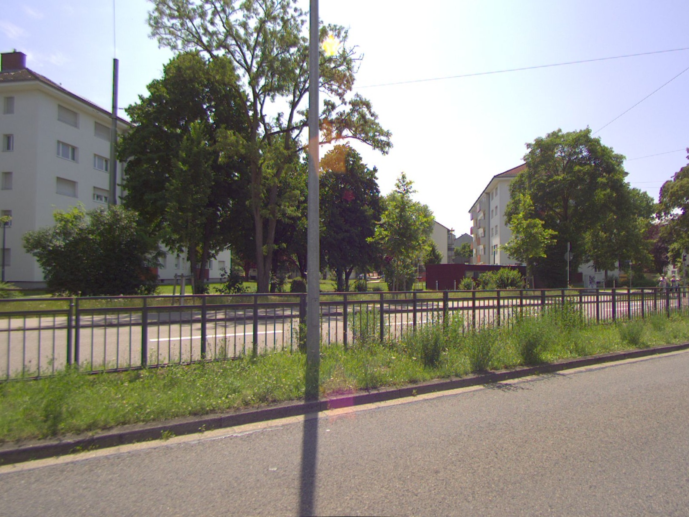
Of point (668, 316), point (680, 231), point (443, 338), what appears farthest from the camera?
point (680, 231)

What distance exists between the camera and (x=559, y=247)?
3428cm

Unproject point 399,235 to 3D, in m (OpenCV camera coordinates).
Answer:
(2.66, -1.08, 20.33)

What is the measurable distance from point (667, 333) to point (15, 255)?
122 feet

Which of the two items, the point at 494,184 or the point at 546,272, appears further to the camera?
the point at 494,184

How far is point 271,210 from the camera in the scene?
2228cm

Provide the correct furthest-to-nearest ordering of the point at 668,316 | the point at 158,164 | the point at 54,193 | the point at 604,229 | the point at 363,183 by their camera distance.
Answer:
the point at 604,229 > the point at 54,193 > the point at 363,183 > the point at 158,164 > the point at 668,316

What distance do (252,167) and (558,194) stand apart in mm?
29982

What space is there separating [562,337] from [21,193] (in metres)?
36.0

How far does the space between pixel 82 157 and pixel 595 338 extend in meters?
38.7

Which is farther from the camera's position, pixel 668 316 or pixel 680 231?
pixel 680 231

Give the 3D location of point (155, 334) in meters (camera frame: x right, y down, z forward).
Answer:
(-4.01, 1.55, 9.05)

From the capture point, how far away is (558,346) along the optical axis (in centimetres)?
698

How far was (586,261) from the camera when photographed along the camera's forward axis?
46676 millimetres

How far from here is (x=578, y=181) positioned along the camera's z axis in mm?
33720

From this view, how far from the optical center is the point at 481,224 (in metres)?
68.4

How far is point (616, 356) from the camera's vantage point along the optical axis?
270 inches

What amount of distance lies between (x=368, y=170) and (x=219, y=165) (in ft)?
36.7

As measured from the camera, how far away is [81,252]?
17245mm

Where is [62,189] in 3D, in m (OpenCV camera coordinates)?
(-21.72, -5.10, 33.02)

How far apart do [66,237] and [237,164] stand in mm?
9458

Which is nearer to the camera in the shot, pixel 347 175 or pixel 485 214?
pixel 347 175

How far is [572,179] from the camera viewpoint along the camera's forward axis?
3405 centimetres
